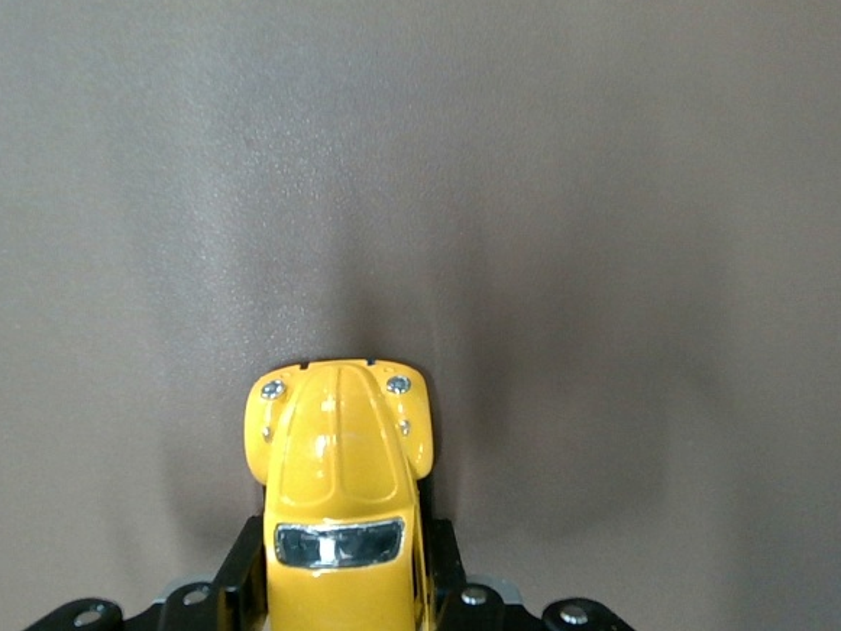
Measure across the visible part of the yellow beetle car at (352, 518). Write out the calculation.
Actual size: about 3.6 cm
Edges: (264, 519), (421, 518)
Size in the image = sqrt((421 - 264)^2 + (519 - 518)^2) = 157 px
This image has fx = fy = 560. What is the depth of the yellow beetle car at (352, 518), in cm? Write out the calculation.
Depth = focal length * actual size / size in the image = 560 * 3.6 / 157 = 12.8 cm
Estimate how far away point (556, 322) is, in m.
0.150
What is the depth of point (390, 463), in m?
0.129
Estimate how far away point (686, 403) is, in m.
0.153
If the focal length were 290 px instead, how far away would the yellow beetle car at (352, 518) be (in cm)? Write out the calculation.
Depth = focal length * actual size / size in the image = 290 * 3.6 / 157 = 6.6 cm
